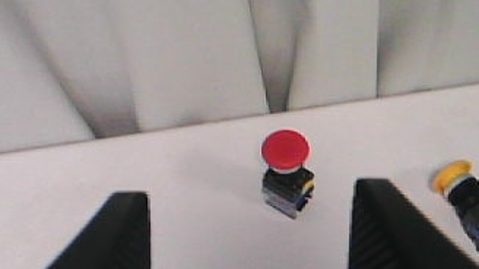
Operator: Before I do anything, I need to know how wide the red button at 285,151 is. I need it in inches.
Robot: 1.5 inches
Operator: what is distance of the red button at 285,151 to the camera
I need it in inches.
Robot: 22.3 inches
